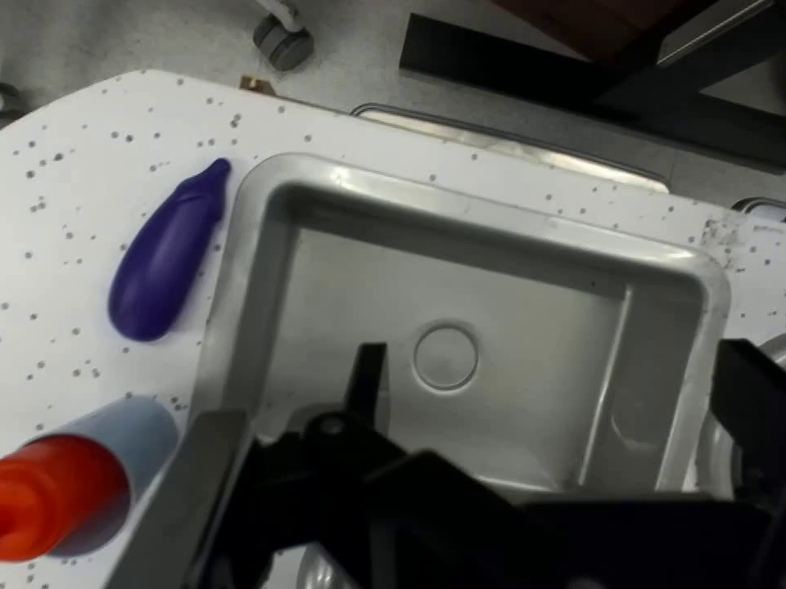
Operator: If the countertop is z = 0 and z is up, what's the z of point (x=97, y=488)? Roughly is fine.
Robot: It's 66 mm up.
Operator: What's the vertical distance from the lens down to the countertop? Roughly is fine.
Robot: It's 291 mm up.
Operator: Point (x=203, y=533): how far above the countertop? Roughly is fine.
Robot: Its height is 211 mm.
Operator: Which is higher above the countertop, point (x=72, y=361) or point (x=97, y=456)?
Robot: Point (x=97, y=456) is higher.
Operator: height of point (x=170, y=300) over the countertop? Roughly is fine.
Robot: It's 19 mm up.
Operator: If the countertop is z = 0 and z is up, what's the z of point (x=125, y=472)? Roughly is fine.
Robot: Its height is 52 mm.
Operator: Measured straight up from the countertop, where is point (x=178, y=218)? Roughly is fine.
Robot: It's 18 mm up.
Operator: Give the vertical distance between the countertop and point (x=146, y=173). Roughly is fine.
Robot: Its height is 0 mm.
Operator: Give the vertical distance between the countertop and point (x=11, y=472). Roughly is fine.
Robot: Its height is 82 mm.
